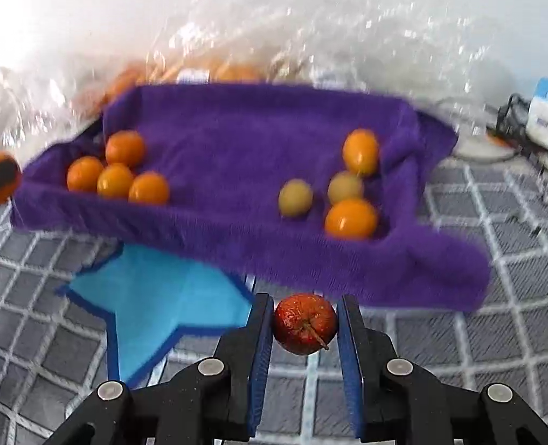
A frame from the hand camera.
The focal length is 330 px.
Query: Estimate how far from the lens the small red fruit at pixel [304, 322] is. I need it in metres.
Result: around 0.105 metres
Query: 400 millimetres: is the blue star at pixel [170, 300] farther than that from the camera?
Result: no
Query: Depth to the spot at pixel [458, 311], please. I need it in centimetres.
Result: around 17.2 centimetres
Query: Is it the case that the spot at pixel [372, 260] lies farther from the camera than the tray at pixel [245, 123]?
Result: no
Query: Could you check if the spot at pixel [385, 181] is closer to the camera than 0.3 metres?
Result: yes
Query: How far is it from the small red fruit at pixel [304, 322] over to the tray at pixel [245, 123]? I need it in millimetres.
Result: around 273 millimetres
